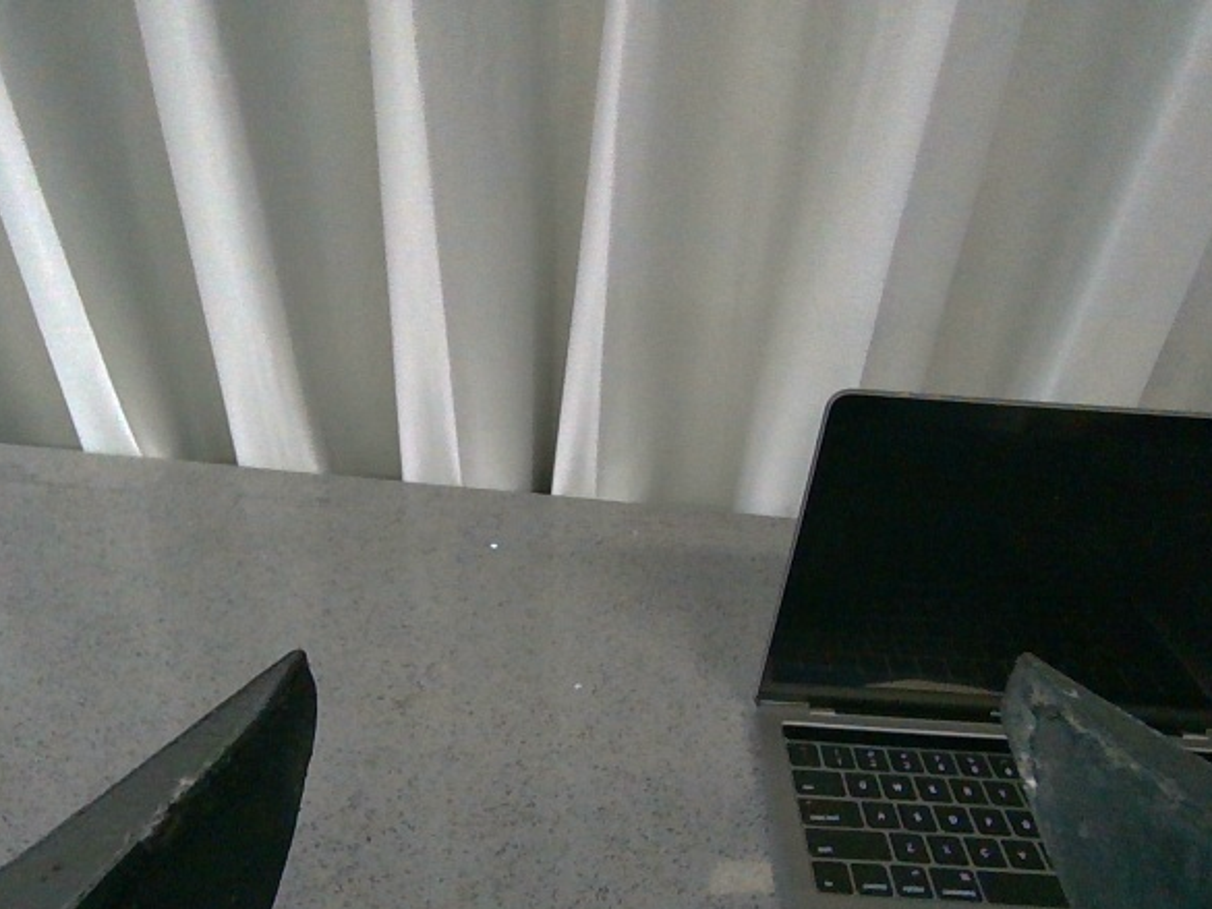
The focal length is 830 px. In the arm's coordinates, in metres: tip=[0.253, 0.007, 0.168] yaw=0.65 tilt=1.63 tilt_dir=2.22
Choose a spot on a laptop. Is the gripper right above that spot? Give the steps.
Laptop: pixel (978, 533)
Spot straight below the gripper: below the picture
Gap right in the picture ≈ 0.198 m
Gap up in the picture ≈ 0.280 m
Picture right, in the arm's axes = (cos(yaw), sin(yaw)) = (cos(0.65), sin(0.65)) = (0.796, 0.605)
Picture up, in the arm's axes = (-sin(yaw), cos(yaw)) = (-0.605, 0.796)
Move = gap right × picture right + gap up × picture up = 0.198 × (0.796, 0.605) + 0.280 × (-0.605, 0.796) = (-0.012, 0.343) m
New position = tip + move = (0.253, 0.007) + (-0.012, 0.343) = (0.241, 0.350) m
Distance to move = √((-0.012)² + 0.343²) = 0.343 m
Lined up (within 0.02 m)? 0.343 ≥ 0.02, so no
